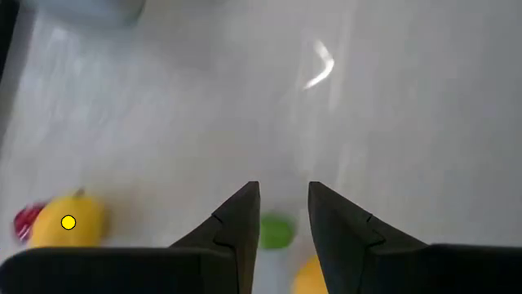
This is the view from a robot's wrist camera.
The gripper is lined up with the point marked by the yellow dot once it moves 6.5 in left and 2.7 in down.
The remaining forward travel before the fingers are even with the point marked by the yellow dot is 3.1 in.
